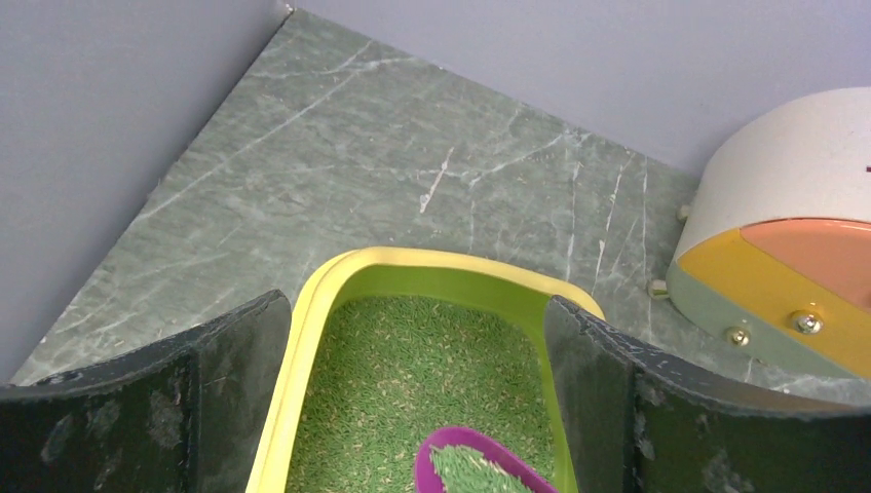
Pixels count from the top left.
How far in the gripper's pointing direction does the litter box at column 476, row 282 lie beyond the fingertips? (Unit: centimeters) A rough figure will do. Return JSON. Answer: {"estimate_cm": 17}
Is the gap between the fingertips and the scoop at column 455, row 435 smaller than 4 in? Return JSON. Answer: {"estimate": false}
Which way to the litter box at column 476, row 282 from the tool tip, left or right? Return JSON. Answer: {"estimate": "right"}
